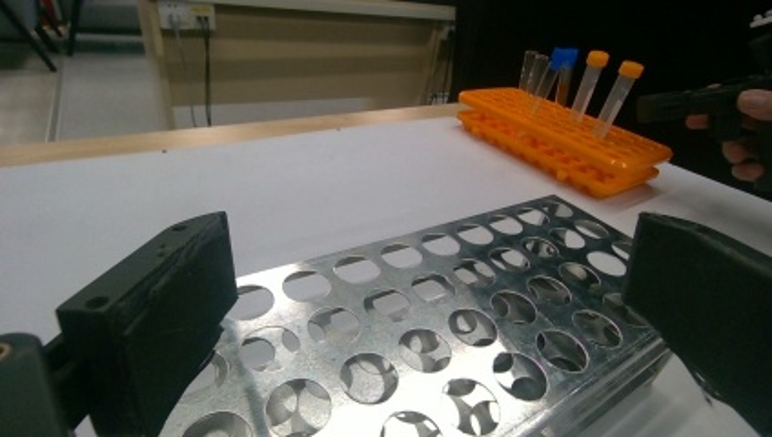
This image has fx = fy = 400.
longest extent of the orange rack - 0.24 metres.
viewer distance to the orange rack - 0.40 metres.
camera range to the blue cap located at (563, 57) - 0.43 metres.
straight-line distance the orange rack located at (603, 166) to the orange cap located at (599, 57) - 0.13 metres.
